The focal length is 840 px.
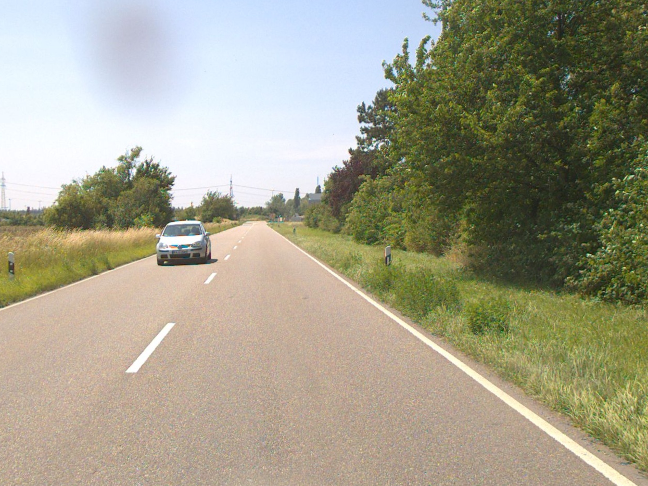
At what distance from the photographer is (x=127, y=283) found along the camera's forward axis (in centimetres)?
2115

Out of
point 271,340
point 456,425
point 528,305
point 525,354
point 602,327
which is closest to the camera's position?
point 456,425

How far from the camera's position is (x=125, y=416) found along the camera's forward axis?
6661mm

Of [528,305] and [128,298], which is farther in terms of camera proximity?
[128,298]

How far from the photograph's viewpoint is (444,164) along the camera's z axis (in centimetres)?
2101

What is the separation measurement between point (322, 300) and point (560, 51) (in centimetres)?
1070

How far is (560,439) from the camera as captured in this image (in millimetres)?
6063

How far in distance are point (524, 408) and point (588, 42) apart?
19.3m

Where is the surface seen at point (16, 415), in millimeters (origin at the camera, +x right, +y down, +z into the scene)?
(-2428, 1303, 6590)

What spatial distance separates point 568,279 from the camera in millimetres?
17686

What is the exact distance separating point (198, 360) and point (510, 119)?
12147 millimetres

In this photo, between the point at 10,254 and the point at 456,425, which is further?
the point at 10,254

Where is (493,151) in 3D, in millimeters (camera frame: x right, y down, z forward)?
(4155, -2152, 20848)

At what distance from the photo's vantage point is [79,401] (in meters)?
7.06

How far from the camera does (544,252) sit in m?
20.8

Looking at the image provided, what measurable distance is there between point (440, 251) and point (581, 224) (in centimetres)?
1880

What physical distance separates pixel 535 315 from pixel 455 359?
4.55 m

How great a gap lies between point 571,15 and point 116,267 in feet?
53.9

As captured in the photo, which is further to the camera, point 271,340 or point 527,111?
point 527,111

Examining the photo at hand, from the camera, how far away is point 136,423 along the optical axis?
20.8 feet

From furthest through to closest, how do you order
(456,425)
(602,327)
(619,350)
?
(602,327), (619,350), (456,425)

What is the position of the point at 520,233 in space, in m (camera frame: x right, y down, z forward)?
(5.05, -0.22, 21.90)

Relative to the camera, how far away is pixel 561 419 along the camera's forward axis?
264 inches
